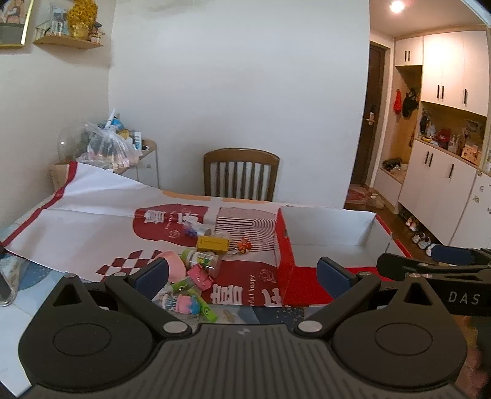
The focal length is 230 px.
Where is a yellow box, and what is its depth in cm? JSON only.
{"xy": [215, 244], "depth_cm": 51.9}
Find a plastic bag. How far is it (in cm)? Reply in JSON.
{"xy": [108, 147], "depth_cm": 90.4}
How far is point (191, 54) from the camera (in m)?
1.100
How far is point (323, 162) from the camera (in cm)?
139.2
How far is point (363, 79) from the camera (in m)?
1.132
